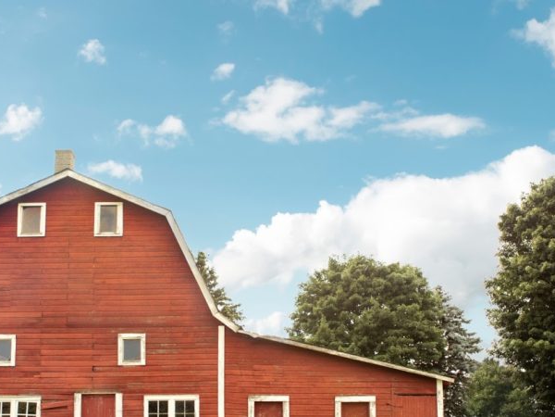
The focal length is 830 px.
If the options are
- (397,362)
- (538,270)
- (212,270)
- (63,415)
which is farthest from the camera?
(212,270)

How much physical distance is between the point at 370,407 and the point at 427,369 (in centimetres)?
1928

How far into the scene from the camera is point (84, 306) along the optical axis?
88.6 feet

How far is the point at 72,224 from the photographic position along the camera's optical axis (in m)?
27.5

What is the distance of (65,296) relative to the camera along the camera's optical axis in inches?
1067

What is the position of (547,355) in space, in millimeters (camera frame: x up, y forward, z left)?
(-6121, 34975, -11250)

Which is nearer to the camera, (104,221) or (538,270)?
(104,221)

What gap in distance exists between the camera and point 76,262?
27299mm

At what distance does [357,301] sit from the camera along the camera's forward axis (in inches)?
1817

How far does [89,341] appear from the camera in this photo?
26777 millimetres

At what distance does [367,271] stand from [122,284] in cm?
2235

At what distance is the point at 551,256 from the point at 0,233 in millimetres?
22088

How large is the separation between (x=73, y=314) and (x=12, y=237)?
3.30 m

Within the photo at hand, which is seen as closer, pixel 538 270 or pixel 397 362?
pixel 538 270

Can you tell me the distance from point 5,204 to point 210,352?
27.7 ft

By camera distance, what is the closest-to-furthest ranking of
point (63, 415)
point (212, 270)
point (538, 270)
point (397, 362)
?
point (63, 415)
point (538, 270)
point (397, 362)
point (212, 270)

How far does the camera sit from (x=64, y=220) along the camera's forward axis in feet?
90.5

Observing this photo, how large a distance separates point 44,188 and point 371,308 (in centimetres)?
2217

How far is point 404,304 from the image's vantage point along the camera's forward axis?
45874mm

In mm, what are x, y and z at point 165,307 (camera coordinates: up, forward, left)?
(-3196, 26974, 3650)

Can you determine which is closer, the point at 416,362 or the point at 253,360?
the point at 253,360

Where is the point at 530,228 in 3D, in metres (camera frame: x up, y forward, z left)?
(-0.88, 36.85, -11.12)

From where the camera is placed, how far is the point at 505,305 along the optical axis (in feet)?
122
